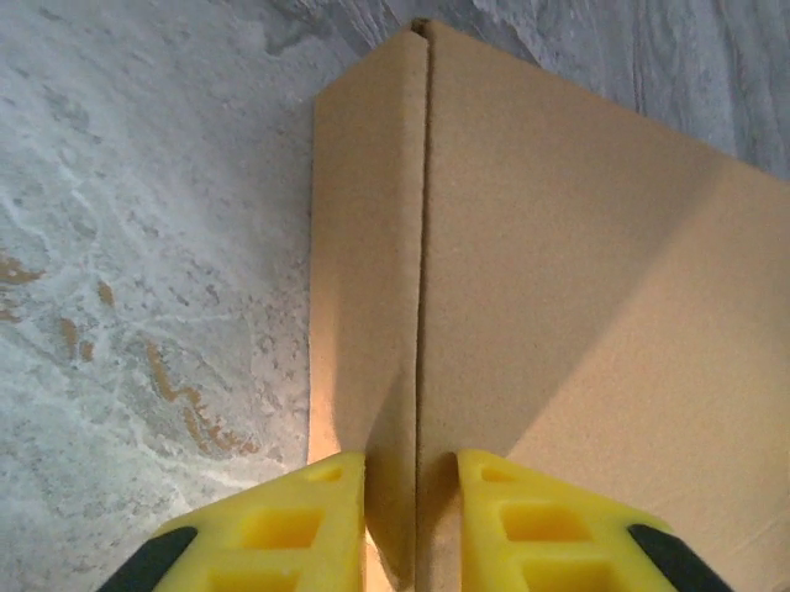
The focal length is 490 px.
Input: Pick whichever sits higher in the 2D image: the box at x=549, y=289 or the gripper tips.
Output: The box at x=549, y=289 is higher in the 2D image.
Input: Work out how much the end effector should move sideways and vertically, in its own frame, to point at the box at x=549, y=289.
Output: It's 3.1 centimetres to the right and 2.8 centimetres up in the gripper's frame.
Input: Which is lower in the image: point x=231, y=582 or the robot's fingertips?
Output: Point x=231, y=582 is lower in the image.
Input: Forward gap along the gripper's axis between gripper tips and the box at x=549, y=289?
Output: Still 2.8 centimetres.
